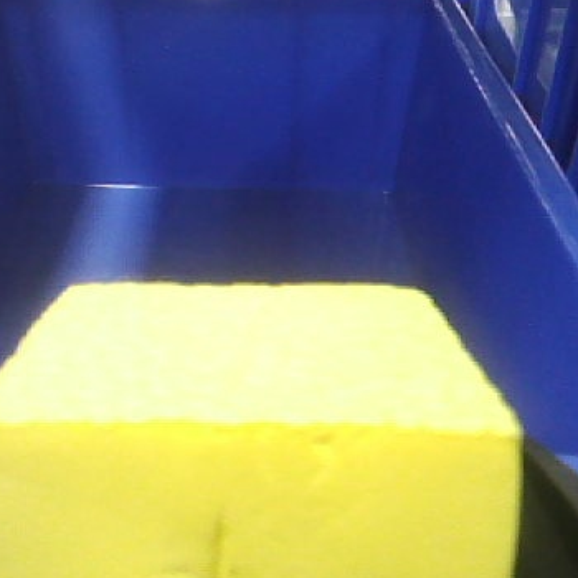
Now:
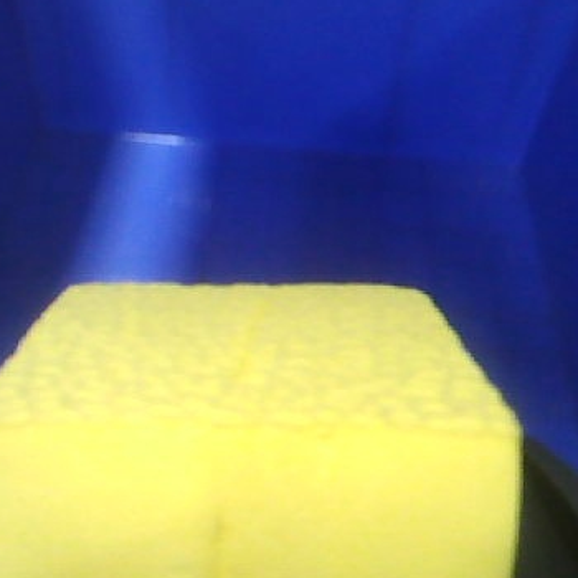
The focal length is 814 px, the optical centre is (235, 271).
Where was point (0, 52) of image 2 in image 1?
[2, 114]
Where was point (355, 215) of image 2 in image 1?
[269, 229]
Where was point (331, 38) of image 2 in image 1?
[243, 102]
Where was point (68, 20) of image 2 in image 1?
[51, 95]
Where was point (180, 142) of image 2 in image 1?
[137, 186]
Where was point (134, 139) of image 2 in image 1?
[102, 185]
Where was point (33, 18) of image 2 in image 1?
[25, 95]
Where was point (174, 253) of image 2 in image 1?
[132, 255]
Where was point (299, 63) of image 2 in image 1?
[222, 122]
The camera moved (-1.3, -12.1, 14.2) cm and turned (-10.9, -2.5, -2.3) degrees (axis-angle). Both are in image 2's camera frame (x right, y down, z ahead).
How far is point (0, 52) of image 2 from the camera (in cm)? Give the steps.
Match in image 1: (2, 114)
Lens distortion: small
Without the rotation = (2, 114) rotated by (10.9, 2.5, 2.3) degrees = (38, -61)
Disparity in y = -61 - 52 = -113 px
Pixels from centre = -61 - 271 = -332 px
Depth = (focal length × move down - pixels from centre × move ahead) / disparity = (814 × (-12.1) - (-332) × 14.2) / (-113) = (-9849.4 - (-4714.4)) / (-113) = -5135 / (-113) = 45.4 cm
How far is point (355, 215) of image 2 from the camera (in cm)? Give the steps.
Match in image 1: (269, 229)
Lens distortion: small
Without the rotation = (269, 229) rotated by (10.9, 2.5, 2.3) degrees = (311, 72)
Disparity in y = 72 - 215 = -143 px
Pixels from centre = 72 - 271 = -199 px
Depth = (focal length × move down - pixels from centre × move ahead) / disparity = (814 × (-12.1) - (-199) × 14.2) / (-143) = (-9849.4 - (-2825.8)) / (-143) = -7023.6 / (-143) = 49.1 cm
